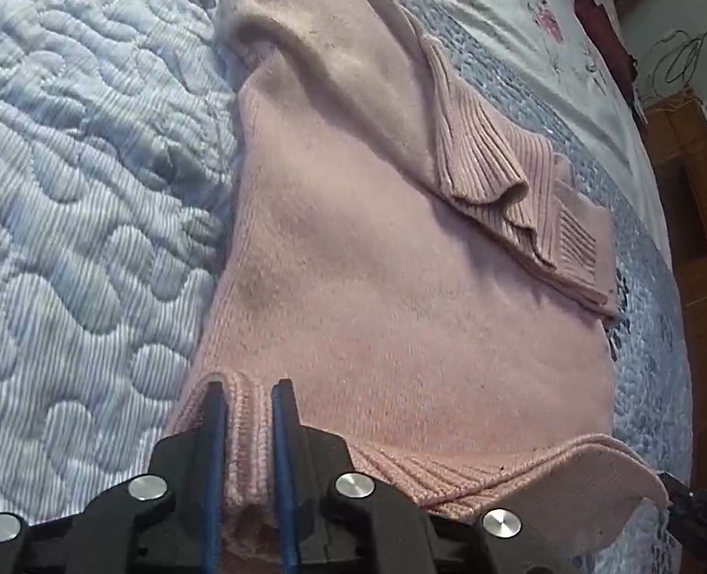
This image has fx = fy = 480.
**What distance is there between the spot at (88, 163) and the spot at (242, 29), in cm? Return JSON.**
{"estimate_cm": 12.5}

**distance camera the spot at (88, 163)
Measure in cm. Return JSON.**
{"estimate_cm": 15.0}

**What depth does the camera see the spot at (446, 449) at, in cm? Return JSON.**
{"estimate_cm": 25.8}

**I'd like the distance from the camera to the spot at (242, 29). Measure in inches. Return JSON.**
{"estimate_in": 8.8}

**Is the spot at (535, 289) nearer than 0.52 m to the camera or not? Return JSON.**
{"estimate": true}

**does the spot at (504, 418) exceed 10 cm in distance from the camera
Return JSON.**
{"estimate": true}

